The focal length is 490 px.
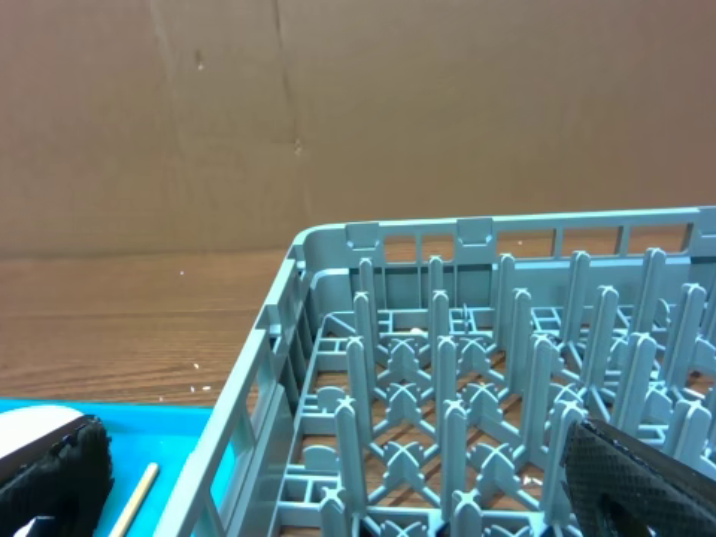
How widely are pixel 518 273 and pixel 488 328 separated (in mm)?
55

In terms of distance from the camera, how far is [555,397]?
12.91 inches

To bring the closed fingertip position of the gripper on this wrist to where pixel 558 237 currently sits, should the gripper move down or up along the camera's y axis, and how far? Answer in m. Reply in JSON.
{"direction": "up", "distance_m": 0.060}

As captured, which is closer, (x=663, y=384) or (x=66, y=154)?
(x=663, y=384)

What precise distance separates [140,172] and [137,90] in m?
0.103

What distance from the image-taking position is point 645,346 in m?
0.268

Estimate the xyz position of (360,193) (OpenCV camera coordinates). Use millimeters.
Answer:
(2, -94, 604)

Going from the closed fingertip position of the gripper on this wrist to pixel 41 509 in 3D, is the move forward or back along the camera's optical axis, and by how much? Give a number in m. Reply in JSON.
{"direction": "back", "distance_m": 0.022}

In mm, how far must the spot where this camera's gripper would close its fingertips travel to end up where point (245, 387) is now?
158

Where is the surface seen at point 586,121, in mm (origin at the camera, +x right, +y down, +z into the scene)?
(253, -163, 544)

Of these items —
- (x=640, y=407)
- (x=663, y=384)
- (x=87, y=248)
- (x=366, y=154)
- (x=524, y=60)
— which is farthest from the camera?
(x=87, y=248)

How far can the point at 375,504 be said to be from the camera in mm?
276

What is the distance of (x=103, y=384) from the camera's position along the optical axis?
0.411 metres

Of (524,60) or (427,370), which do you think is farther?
(524,60)

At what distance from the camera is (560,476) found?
0.792ft

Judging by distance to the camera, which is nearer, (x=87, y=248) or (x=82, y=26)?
(x=82, y=26)

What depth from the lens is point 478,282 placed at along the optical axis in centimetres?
42.8

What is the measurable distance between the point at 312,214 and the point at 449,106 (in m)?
0.210

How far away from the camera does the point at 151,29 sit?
54.1 centimetres

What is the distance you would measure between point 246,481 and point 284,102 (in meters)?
0.446

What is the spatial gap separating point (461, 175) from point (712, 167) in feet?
0.898

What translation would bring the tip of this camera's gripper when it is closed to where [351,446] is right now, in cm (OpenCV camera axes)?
(0.1, 5.3, 14.3)

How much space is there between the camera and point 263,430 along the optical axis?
263 millimetres

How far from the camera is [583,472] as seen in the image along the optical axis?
0.091m

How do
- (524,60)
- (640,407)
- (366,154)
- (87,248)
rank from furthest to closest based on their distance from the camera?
(87,248)
(366,154)
(524,60)
(640,407)

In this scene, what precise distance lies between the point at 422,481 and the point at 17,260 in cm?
69.3

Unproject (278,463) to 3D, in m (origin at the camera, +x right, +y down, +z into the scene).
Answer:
(-0.047, 0.113, 0.279)
